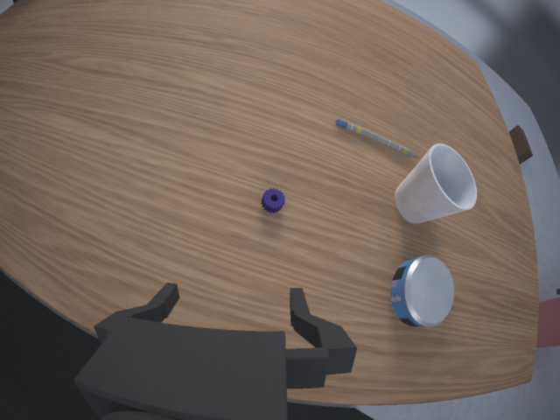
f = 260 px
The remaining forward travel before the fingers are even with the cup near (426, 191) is 0.123 meters.
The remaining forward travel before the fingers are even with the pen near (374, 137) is 0.230 meters.
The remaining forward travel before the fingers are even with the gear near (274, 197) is 0.140 meters.
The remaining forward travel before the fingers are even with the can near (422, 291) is 0.086 meters.
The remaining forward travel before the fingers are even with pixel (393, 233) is 0.158 meters.
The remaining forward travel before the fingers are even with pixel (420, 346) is 0.079 meters.
